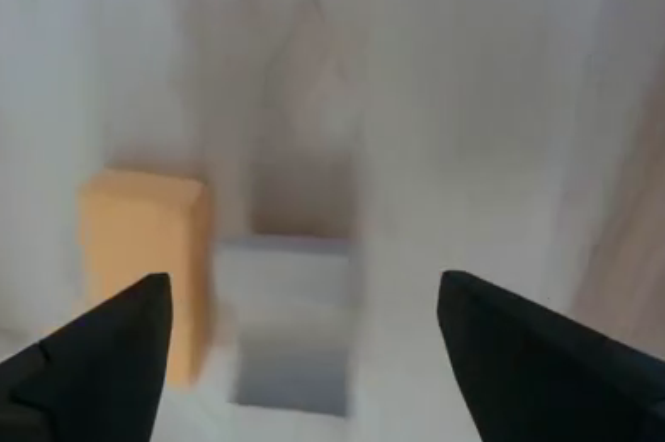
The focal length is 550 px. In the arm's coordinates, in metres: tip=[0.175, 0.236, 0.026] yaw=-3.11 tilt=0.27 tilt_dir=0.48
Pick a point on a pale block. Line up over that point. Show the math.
Pale block: pixel (291, 320)
Spot straight below the gripper: (330, 206)
Gap right in the picture ≈ -0.009 m
Gap up in the picture ≈ -0.039 m
Picture right, in the arm's axes = (cos(yaw), sin(yaw)) = (cos(-3.11), sin(-3.11)) = (-1.000, -0.032)
Picture up, in the arm's axes = (-sin(yaw), cos(yaw)) = (0.032, -1.000)
Move = gap right × picture right + gap up × picture up = -0.009 × (-1.000, -0.032) + (-0.039) × (0.032, -1.000) = (0.008, 0.039) m
Goal = tip + move = (0.175, 0.236) + (0.008, 0.039) = (0.183, 0.275) m
Length of the move = √(0.008² + 0.039²) = 0.040 m
Lined up before the move (within 0.02 m)? 0.040 ≥ 0.02, so no
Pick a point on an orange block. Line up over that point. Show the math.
Orange block: pixel (150, 257)
Spot straight below the gripper: (330, 206)
Gap right in the picture ≈ -0.043 m
Gap up in the picture ≈ -0.010 m
Picture right, in the arm's axes = (cos(yaw), sin(yaw)) = (cos(-3.11), sin(-3.11)) = (-1.000, -0.032)
Picture up, in the arm's axes = (-sin(yaw), cos(yaw)) = (0.032, -1.000)
Move = gap right × picture right + gap up × picture up = -0.043 × (-1.000, -0.032) + (-0.010) × (0.032, -1.000) = (0.043, 0.011) m
Goal = tip + move = (0.175, 0.236) + (0.043, 0.011) = (0.218, 0.247) m
Length of the move = √(0.043² + 0.011²) = 0.044 m
Lined up before the move (within 0.02 m)? 0.044 ≥ 0.02, so no
